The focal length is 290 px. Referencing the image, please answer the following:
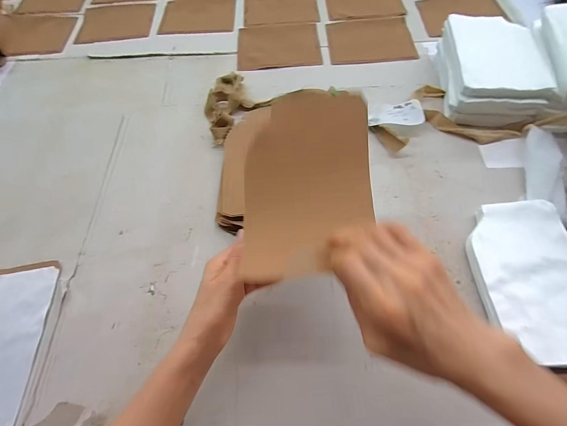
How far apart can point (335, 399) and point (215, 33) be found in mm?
765

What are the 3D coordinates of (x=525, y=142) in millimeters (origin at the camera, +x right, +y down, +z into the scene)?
(392, -114, 483)

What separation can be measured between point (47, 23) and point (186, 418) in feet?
3.140

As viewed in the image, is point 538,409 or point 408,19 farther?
point 408,19

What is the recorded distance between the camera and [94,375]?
34.3 centimetres

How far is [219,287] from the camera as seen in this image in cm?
28.5

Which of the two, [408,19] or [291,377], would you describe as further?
[408,19]

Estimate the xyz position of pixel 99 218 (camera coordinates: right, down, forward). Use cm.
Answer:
(-29.0, 0.9, 45.5)

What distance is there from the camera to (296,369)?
1.091 feet

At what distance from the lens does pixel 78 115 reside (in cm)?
58.2

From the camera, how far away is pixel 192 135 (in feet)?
1.763

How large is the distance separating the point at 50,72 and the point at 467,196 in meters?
0.878

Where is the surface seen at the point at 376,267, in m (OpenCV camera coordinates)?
(0.067, 0.039, 0.214)

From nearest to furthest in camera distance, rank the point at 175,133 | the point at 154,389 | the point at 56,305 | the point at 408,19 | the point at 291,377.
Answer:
1. the point at 154,389
2. the point at 291,377
3. the point at 56,305
4. the point at 175,133
5. the point at 408,19

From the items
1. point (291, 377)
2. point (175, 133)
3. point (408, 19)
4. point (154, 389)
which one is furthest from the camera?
point (408, 19)

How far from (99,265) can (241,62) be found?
0.507 m

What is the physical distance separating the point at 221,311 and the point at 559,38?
26.53 inches

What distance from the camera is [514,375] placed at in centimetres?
20.4

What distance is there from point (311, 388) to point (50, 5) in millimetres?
1150

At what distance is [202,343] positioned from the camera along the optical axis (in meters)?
0.271

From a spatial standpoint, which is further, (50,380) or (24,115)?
(24,115)

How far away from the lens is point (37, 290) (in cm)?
39.0

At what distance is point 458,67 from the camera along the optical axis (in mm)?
507
